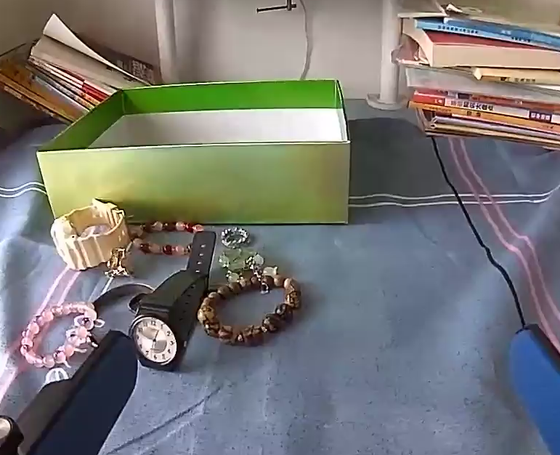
Camera distance of the black watch seen at column 168, row 313 in centimetres? Return JSON.
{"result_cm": 24.0}

Which is at less depth: the surface at column 321, row 381 or the surface at column 42, row 275? Return JSON.
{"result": "surface at column 321, row 381"}

The open green box seen at column 202, row 175 is how far from the camera in centimetres? Return JSON.
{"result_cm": 35.2}

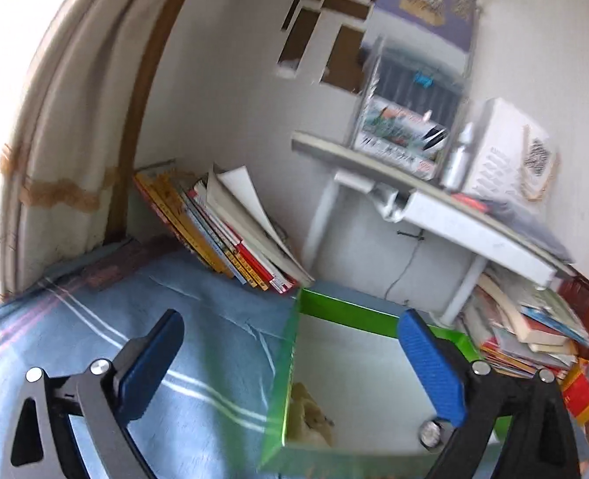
Camera distance of the blue cloth seen at column 201, row 351 in centimetres? Return JSON.
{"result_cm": 26.1}

Which is at less depth: the surface at column 188, row 63 or the surface at column 137, row 332? Return JSON.
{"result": "surface at column 137, row 332"}

The white shelf seen at column 443, row 202 is how far from the camera in centimetres? Return JSON.
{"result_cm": 22.2}

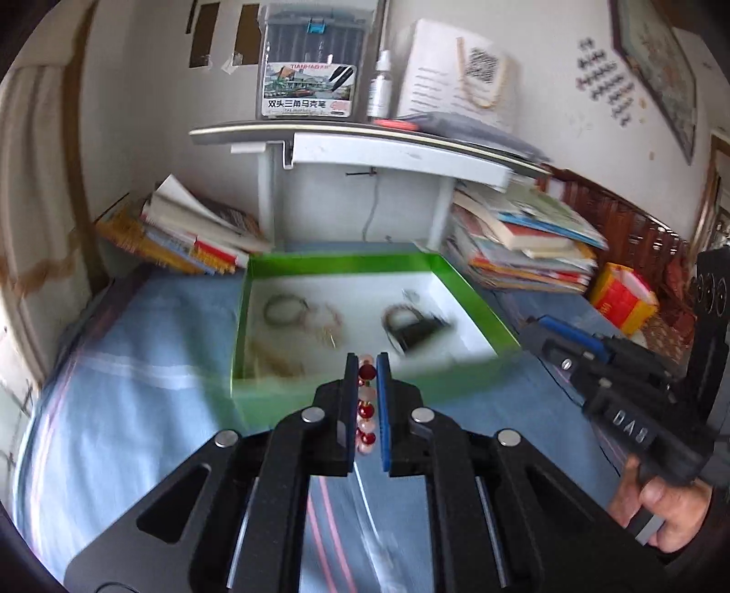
Camera distance of the green box seen at column 473, row 305 in centimetres? Return JSON.
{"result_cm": 33.6}

Which is at less depth: the surface at column 185, row 373 or the surface at column 232, row 491? Return JSON.
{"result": "surface at column 232, row 491"}

The surface at column 389, row 244 is how far from the camera in centimetres? Return JSON.
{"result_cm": 61.6}

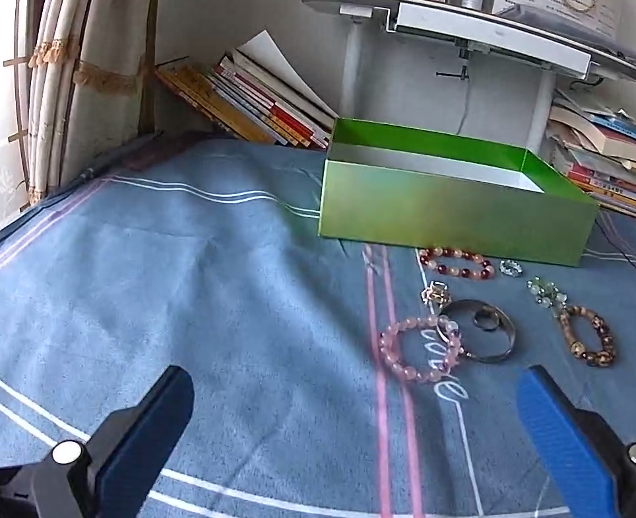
Camera distance of the open green box seen at column 452, row 218 in centimetres? Return JSON.
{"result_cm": 34.8}

Which is at less depth: the surface at column 234, row 277 or the surface at column 412, row 18? Return JSON.
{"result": "surface at column 234, row 277"}

The surface at column 217, row 460 is how far from the camera in centimetres? Return JSON.
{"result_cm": 16.9}

